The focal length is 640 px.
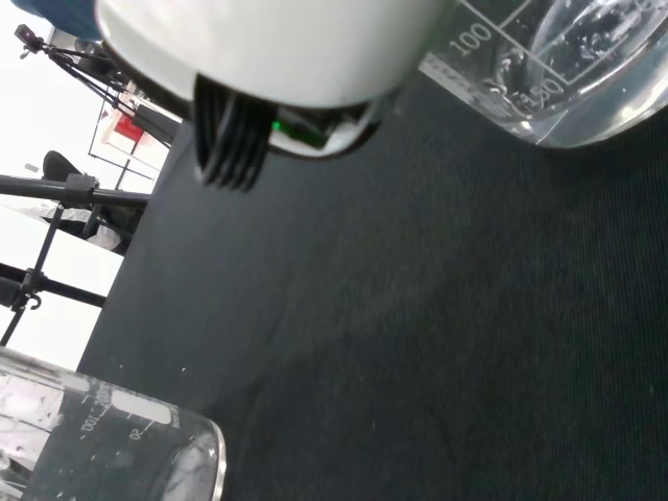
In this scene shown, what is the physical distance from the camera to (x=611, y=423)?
0.097 meters

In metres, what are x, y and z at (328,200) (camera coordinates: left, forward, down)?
(0.003, 0.243, -0.019)

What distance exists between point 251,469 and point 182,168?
46.5 centimetres

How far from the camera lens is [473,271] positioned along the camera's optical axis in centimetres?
14.4

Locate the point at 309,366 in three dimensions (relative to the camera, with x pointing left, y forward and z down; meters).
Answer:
(0.008, 0.193, 0.035)

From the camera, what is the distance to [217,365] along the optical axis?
268 millimetres

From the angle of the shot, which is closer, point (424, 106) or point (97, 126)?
point (424, 106)

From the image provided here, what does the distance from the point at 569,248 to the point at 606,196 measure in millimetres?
12

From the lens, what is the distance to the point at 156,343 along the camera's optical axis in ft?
1.262

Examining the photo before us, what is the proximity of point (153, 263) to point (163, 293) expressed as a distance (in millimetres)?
93

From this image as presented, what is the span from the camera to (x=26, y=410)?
7.27 inches

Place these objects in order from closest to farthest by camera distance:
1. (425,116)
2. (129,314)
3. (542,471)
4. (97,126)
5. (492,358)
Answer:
(542,471) < (492,358) < (425,116) < (129,314) < (97,126)

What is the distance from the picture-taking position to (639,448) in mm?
92

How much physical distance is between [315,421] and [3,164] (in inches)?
198.37

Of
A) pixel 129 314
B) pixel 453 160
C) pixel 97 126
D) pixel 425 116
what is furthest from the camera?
pixel 97 126

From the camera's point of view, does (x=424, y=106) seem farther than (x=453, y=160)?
Yes

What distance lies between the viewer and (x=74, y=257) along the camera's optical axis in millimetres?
2811

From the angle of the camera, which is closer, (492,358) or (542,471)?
(542,471)

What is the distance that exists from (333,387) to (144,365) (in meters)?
0.241

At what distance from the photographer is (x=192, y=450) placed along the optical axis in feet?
0.681

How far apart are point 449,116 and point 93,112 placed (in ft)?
18.034

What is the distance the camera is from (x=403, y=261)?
0.173 meters

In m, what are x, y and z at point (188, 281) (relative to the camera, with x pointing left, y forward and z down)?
(0.089, 0.384, 0.018)
